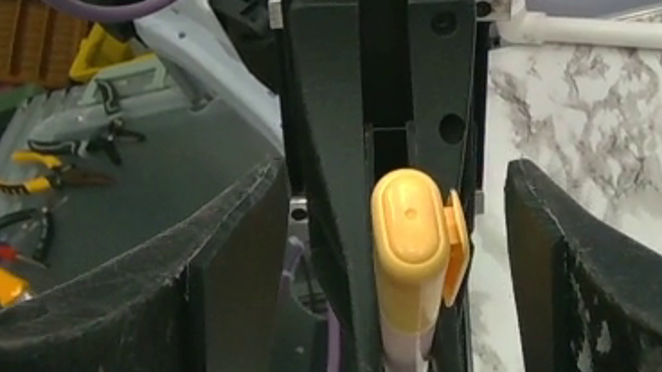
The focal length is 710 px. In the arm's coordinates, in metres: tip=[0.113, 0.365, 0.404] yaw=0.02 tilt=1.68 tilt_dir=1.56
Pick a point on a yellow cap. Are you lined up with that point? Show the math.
Yellow cap: at (420, 230)
Where the gripper would land if lowered straight down: (465, 326)
Gap right in the image ≈ 0.007 m, ignoring height (the point only appears left of the landing spot because of the viewpoint)
Gap up in the image ≈ -0.018 m, ignoring height (the point only appears above the landing spot because of the viewpoint)
Image right, in the arm's axes = (cos(yaw), sin(yaw)) = (cos(0.02), sin(0.02)) = (1.000, 0.020)
Image up, in the arm's axes = (-sin(yaw), cos(yaw)) = (-0.020, 1.000)
Move = gap right · image right + gap up · image up = 0.007 · (1.000, 0.020) + (-0.018) · (-0.020, 1.000) = (0.007, -0.018) m
Goal = tip + move = (0.113, 0.365) + (0.007, -0.018) = (0.120, 0.347) m
Distance to move = √(0.007² + (-0.018)²) = 0.019 m
Lined up (within 0.02 m)? 0.019 < 0.02, so yes
